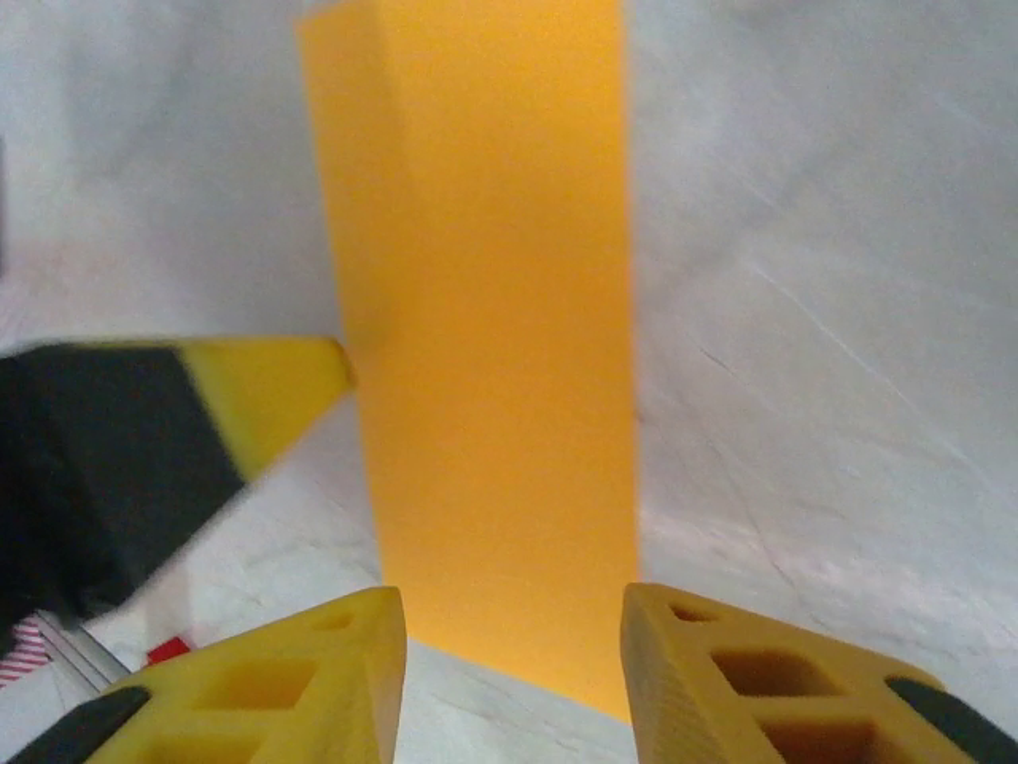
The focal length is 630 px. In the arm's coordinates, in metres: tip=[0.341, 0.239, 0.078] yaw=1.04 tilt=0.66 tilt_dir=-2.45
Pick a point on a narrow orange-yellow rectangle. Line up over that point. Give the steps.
Narrow orange-yellow rectangle: pixel (468, 118)
Where the gripper would land: (678, 479)
Error right in the image: about -0.055 m
Error up in the image: about 0.082 m
Image right, in the arm's axes = (cos(yaw), sin(yaw)) = (cos(1.04), sin(1.04)) = (0.506, 0.862)
Image up, in the arm's axes = (-sin(yaw), cos(yaw)) = (-0.862, 0.506)
Move = error right * image right + error up * image up = -0.055 * (0.506, 0.862) + 0.082 * (-0.862, 0.506) = (-0.099, -0.006) m
New position = tip + move = (0.341, 0.239) + (-0.099, -0.006) = (0.242, 0.233) m
Distance to move = sqrt((-0.099)^2 + (-0.006)^2) = 0.099 m
Lined up before moving (within 0.02 m)? 0.099 >= 0.02, so no
